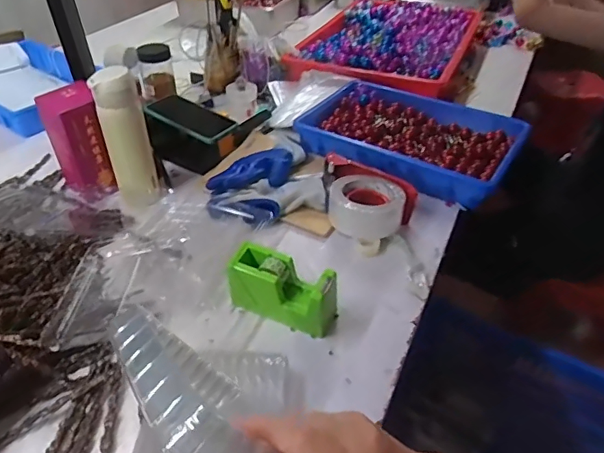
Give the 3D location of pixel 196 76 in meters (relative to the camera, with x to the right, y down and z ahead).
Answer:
(-0.243, -0.343, 1.110)

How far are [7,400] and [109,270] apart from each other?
0.205 meters

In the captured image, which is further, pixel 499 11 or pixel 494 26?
pixel 499 11

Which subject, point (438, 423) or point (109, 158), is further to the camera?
point (438, 423)

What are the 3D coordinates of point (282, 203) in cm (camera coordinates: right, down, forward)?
(-3.0, -3.6, 75.5)

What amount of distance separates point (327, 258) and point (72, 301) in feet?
1.091

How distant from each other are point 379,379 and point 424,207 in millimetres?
330

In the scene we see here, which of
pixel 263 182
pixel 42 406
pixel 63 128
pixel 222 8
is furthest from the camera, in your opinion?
pixel 222 8

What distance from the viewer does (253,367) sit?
537mm

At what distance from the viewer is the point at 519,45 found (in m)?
1.254

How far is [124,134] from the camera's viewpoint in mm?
706

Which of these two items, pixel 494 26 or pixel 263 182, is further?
pixel 494 26

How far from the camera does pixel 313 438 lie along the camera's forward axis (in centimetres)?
29.6

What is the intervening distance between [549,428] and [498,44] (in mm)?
956

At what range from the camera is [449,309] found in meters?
1.180

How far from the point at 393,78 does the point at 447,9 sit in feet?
1.320

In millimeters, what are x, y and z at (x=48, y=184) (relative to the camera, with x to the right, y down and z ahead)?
(-429, -71, 812)

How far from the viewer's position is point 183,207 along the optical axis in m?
0.753

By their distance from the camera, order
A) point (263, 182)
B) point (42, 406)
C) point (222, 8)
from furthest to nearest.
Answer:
point (222, 8) → point (263, 182) → point (42, 406)

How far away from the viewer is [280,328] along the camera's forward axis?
603 millimetres

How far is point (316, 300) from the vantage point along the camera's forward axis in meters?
0.549

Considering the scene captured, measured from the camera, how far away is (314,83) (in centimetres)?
104.9

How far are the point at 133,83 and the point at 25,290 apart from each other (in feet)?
1.028
